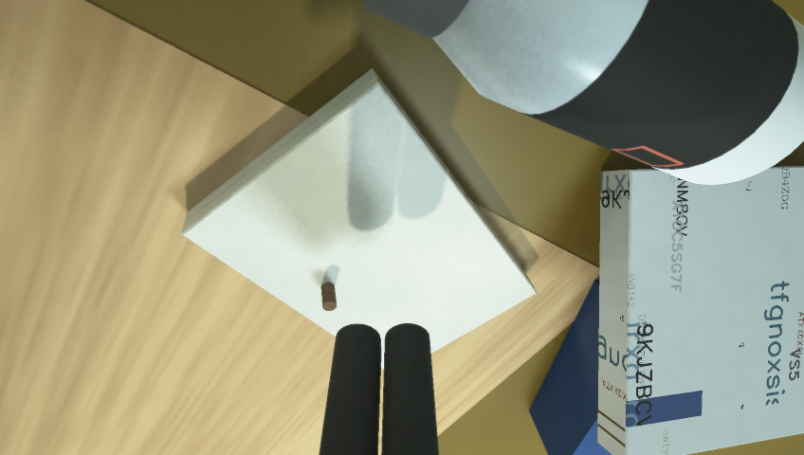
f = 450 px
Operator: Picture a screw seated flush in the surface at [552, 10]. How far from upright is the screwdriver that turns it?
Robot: 23 deg
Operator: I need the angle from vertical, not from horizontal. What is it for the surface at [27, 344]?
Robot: 90 deg
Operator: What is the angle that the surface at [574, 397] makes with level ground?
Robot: 90 deg
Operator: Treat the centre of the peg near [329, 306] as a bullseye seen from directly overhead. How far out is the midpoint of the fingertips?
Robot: 0.6 inches
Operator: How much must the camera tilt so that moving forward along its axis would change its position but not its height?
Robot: 50 deg
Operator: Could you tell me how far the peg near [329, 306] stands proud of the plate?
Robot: 0.3 inches
